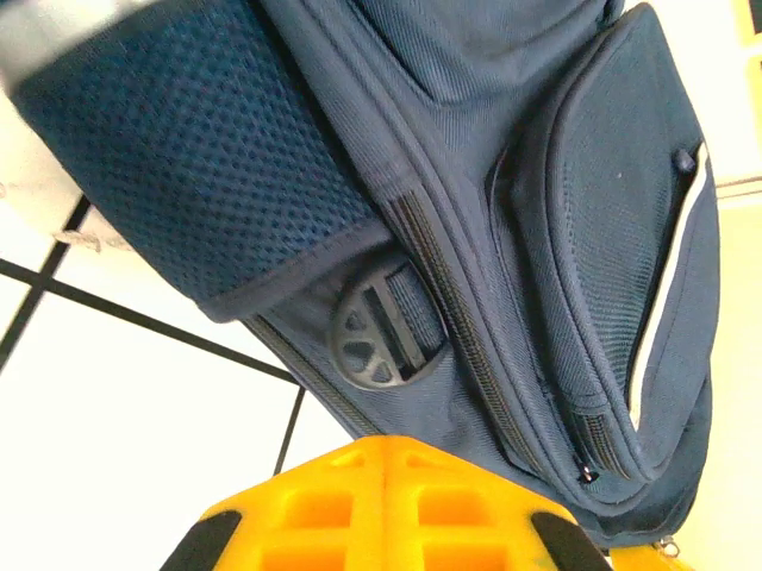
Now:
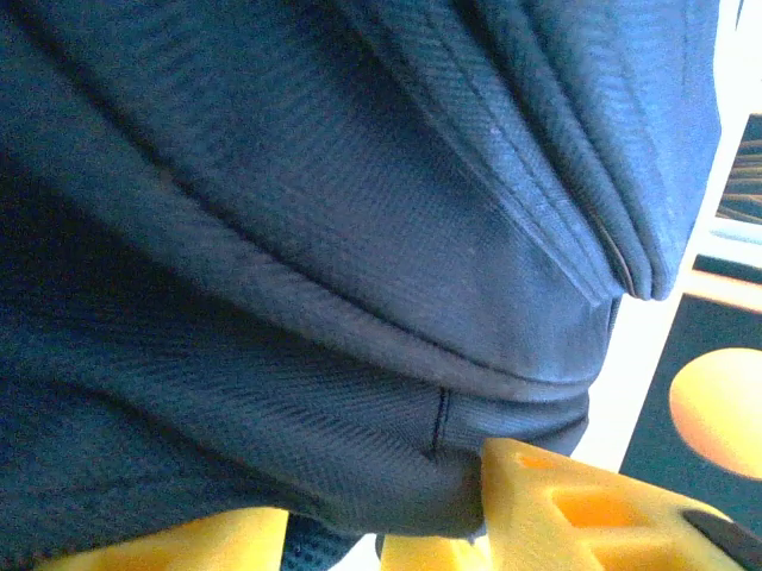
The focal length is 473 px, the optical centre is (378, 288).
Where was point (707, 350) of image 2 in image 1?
out of view
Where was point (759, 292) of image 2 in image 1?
out of view
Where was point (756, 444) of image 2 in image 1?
out of view
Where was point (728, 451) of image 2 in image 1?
out of view
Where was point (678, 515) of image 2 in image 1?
on the gripper
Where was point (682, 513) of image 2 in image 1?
on the gripper
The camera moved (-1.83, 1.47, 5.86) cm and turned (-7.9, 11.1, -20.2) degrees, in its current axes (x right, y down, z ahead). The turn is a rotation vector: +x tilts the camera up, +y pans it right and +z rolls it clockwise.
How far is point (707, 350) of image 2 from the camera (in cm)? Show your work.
In image 1: out of view, so can't triangulate
Depth ~ 67.8 cm
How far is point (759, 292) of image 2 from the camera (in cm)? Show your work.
In image 1: out of view, so can't triangulate
Depth ~ 69.6 cm
